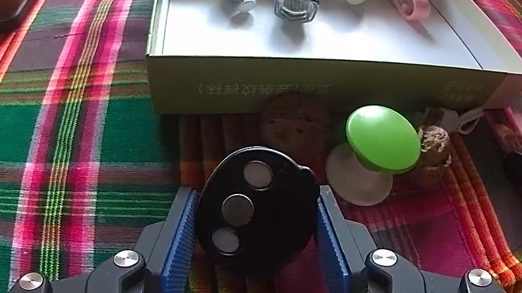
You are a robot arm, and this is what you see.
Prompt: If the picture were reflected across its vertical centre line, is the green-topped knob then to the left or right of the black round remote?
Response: left

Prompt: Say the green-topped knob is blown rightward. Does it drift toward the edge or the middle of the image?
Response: the edge

